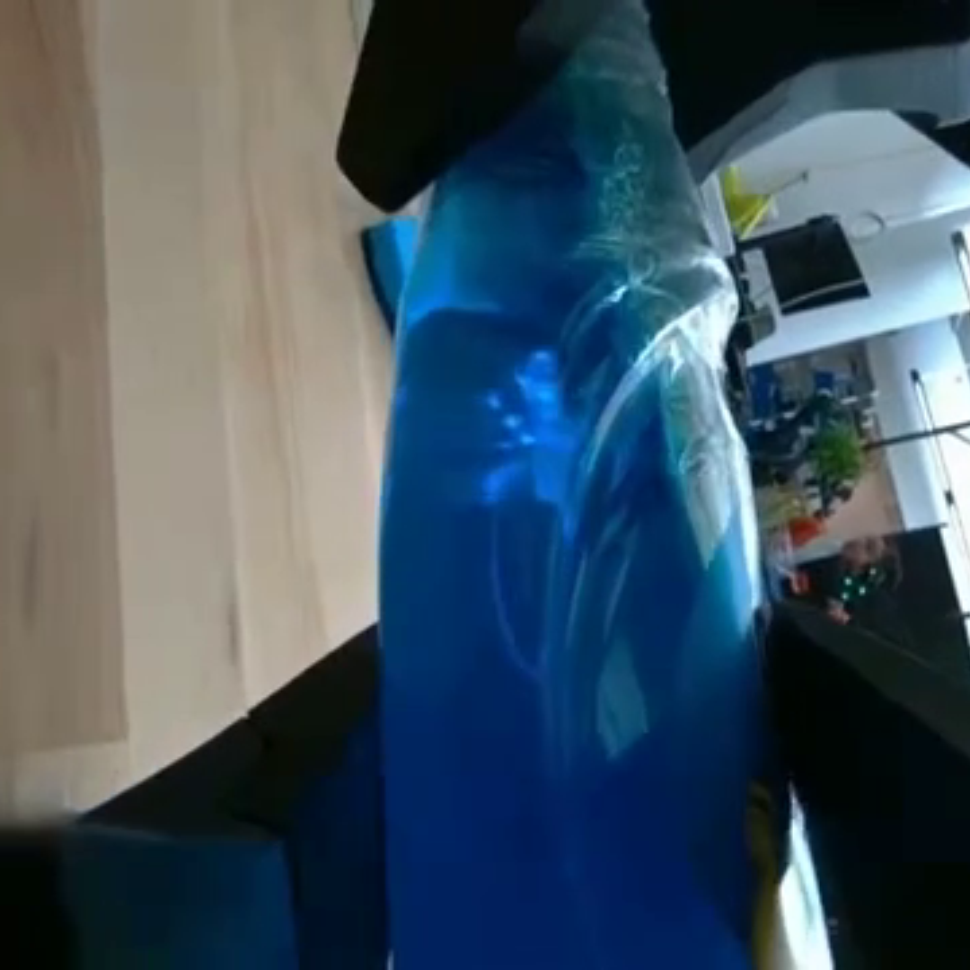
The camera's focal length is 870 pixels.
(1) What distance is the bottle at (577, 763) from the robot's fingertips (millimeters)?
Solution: 31
